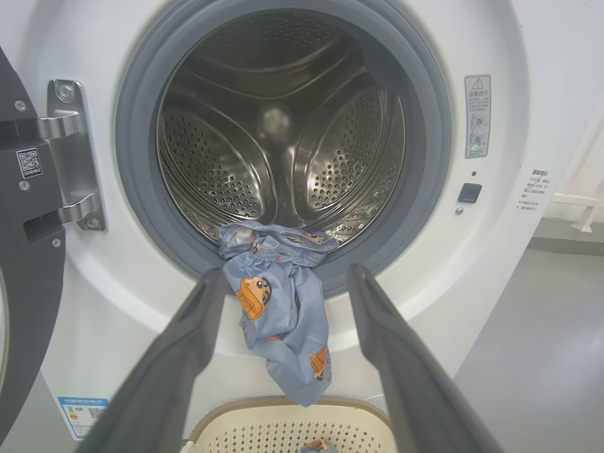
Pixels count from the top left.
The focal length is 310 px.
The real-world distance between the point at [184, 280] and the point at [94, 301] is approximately 0.092 m.
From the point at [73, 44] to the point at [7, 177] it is 0.112 m.
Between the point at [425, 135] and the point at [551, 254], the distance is 1.267 m.
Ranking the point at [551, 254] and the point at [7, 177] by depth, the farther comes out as the point at [551, 254].
